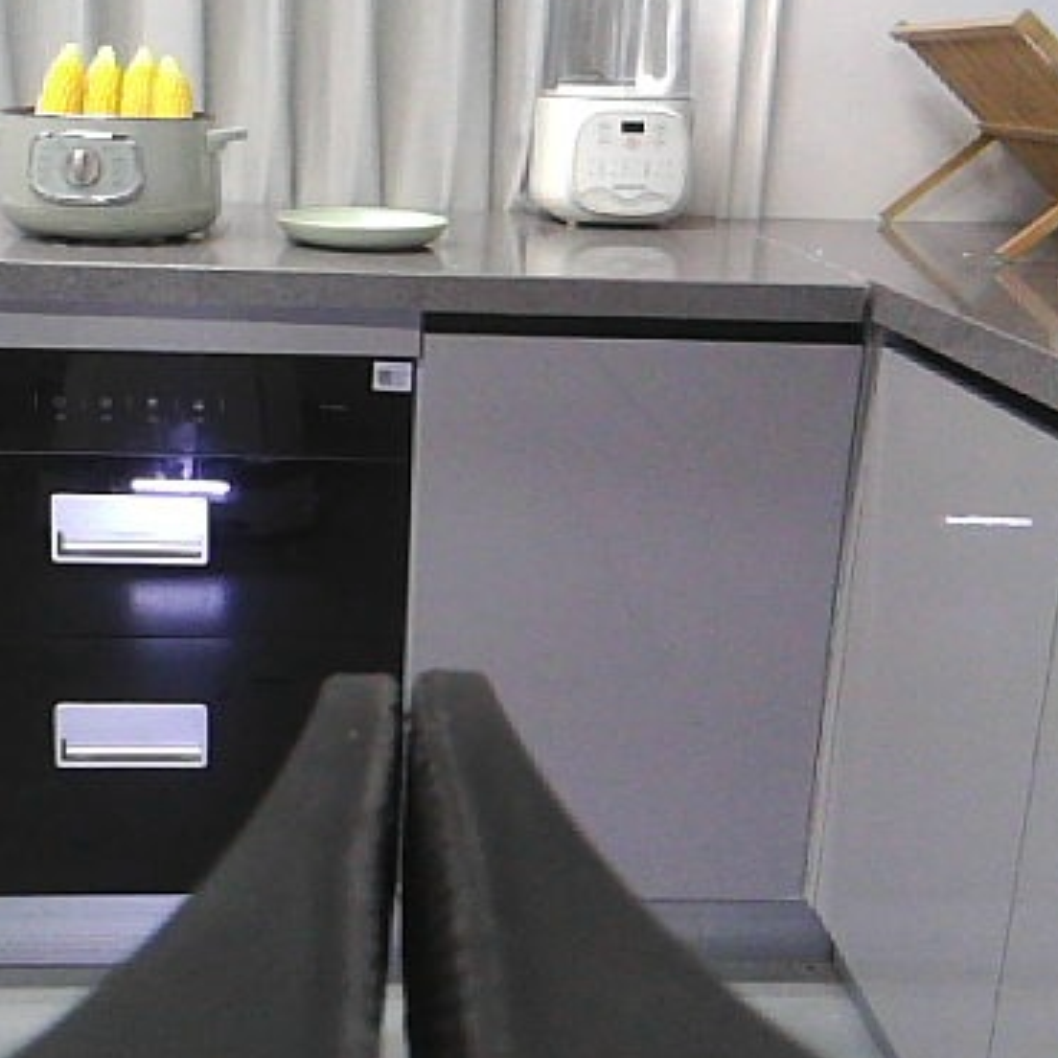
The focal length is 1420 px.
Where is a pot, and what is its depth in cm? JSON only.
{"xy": [96, 179], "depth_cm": 148.5}
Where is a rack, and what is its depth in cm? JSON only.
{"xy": [1022, 81], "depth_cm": 169.7}
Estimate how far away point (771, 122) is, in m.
2.023
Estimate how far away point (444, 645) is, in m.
1.540
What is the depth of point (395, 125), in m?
2.025
